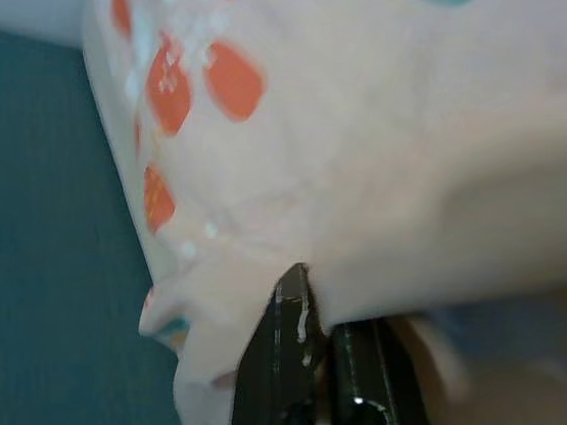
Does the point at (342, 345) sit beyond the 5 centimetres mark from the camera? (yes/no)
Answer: Yes
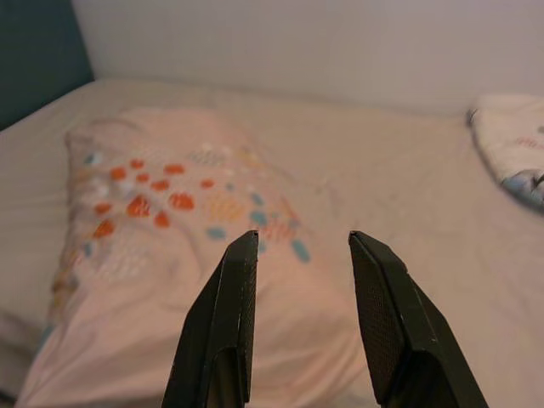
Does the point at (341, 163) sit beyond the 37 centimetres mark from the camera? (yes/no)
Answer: Yes
